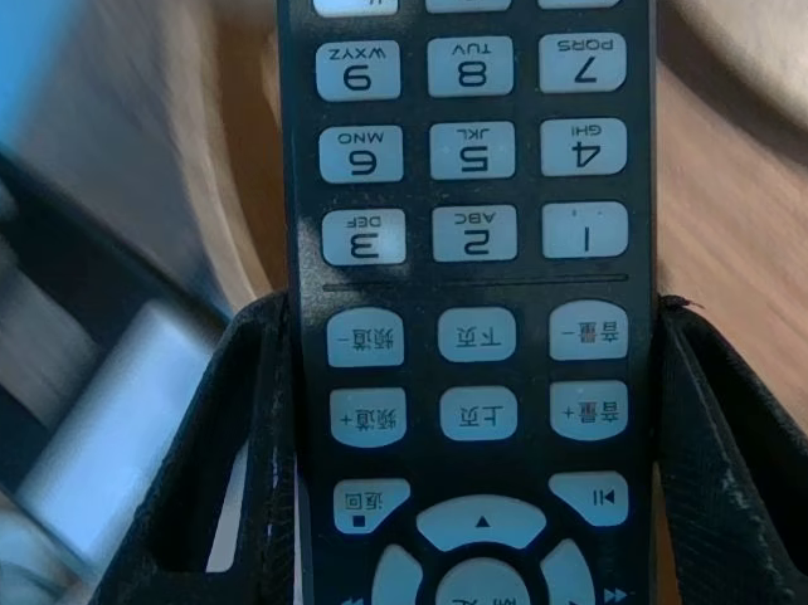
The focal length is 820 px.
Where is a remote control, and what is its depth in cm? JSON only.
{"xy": [511, 499], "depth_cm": 10.0}
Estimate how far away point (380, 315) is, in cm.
10.1
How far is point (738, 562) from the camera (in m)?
0.08
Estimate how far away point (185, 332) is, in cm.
42.3
